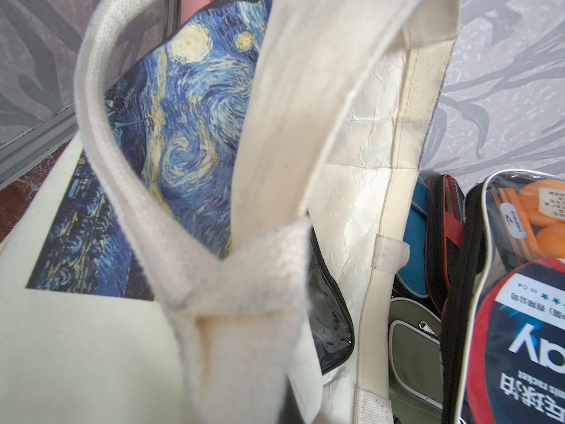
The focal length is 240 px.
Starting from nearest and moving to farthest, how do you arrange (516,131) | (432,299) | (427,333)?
1. (427,333)
2. (432,299)
3. (516,131)

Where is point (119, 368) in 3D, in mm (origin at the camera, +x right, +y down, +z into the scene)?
(-54, 48, 74)

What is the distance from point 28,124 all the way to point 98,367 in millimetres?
403

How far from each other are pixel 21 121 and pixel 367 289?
464mm

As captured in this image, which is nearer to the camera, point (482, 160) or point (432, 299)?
point (432, 299)

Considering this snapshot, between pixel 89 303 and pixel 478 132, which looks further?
pixel 478 132

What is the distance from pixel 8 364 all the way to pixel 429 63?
0.265 meters

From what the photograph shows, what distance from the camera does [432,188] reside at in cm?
51.6

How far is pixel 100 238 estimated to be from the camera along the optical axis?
88 millimetres

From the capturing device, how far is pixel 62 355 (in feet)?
0.236

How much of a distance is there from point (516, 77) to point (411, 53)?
0.388 m

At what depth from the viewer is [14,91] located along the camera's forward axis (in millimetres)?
267

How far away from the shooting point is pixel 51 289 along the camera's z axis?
0.078m

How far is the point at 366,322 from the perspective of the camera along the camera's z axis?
0.712 ft

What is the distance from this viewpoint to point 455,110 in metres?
0.477

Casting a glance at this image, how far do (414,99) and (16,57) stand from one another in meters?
0.427

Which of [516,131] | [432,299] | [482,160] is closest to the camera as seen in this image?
[432,299]

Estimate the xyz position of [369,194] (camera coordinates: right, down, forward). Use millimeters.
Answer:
(83, -16, 245)

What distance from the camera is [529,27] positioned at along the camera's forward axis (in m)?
0.382

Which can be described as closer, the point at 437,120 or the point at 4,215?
the point at 4,215

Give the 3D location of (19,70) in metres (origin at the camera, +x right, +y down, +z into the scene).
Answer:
(-0.320, -0.161, 0.262)

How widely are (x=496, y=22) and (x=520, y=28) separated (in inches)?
1.32

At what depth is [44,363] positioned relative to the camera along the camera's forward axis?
0.070 m
